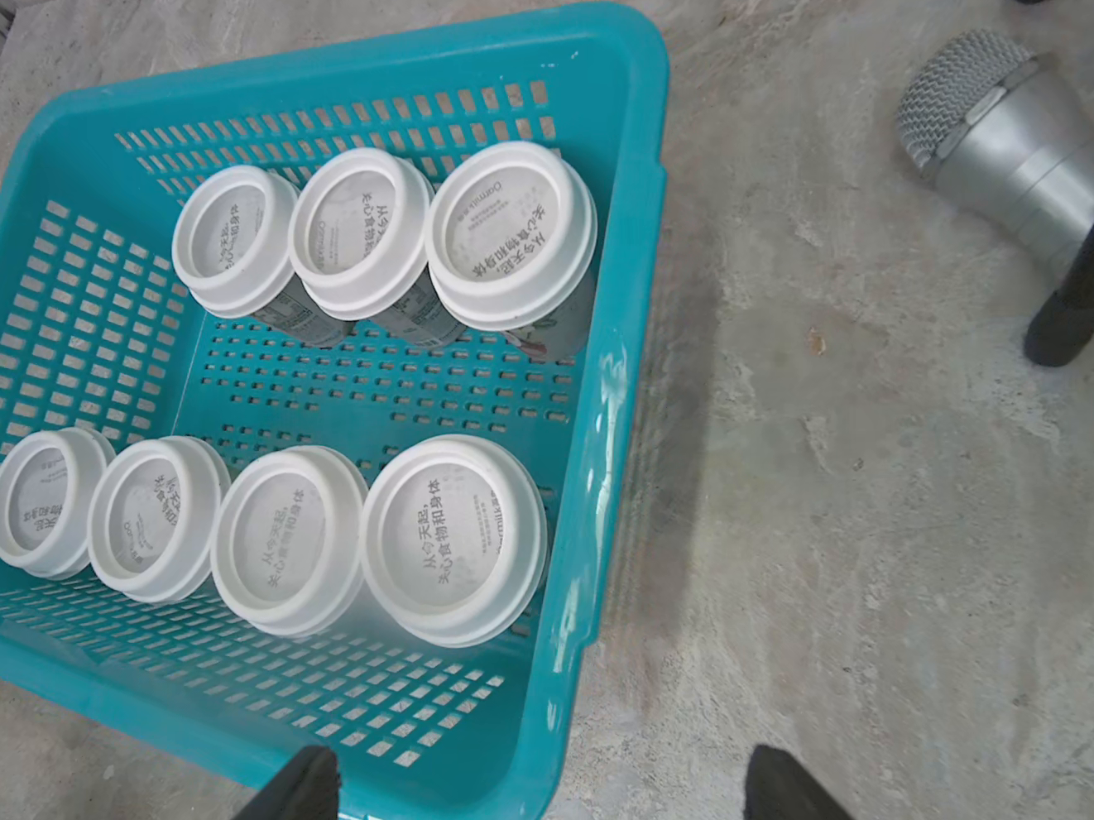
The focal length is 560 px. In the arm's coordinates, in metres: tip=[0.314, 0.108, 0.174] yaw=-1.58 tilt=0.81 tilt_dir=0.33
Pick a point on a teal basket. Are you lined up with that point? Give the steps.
Teal basket: at (321, 61)
Where the gripper would land if it went straight down: (665, 686)
Offset right in the image ~ -0.119 m
Offset up in the image ~ 0.239 m
Image right, in the arm's axes = (cos(yaw), sin(yaw)) = (cos(-1.58), sin(-1.58)) = (-0.009, -1.000)
Image up, in the arm's axes = (-sin(yaw), cos(yaw)) = (1.000, -0.009)
Move = offset right * image right + offset up * image up = -0.119 * (-0.009, -1.000) + 0.239 * (1.000, -0.009) = (0.240, 0.117) m
Goal = tip + move = (0.314, 0.108) + (0.240, 0.117) = (0.554, 0.225) m
Length of the move = sqrt(0.240**2 + 0.117**2) = 0.267 m
Lined up (within 0.02 m)? 0.267 >= 0.02, so no
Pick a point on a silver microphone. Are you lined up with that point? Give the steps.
Silver microphone: at (1059, 212)
Where the gripper would land if it went straight down: (665, 686)
Offset right in the image ~ 0.156 m
Offset up in the image ~ 0.160 m
Image right, in the arm's axes = (cos(yaw), sin(yaw)) = (cos(-1.58), sin(-1.58)) = (-0.009, -1.000)
Image up, in the arm's axes = (-sin(yaw), cos(yaw)) = (1.000, -0.009)
Move = offset right * image right + offset up * image up = 0.156 * (-0.009, -1.000) + 0.160 * (1.000, -0.009) = (0.159, -0.157) m
Goal = tip + move = (0.314, 0.108) + (0.159, -0.157) = (0.473, -0.049) m
Length of the move = sqrt(0.159**2 + (-0.157)**2) = 0.223 m
Lined up (within 0.02 m)? 0.223 >= 0.02, so no
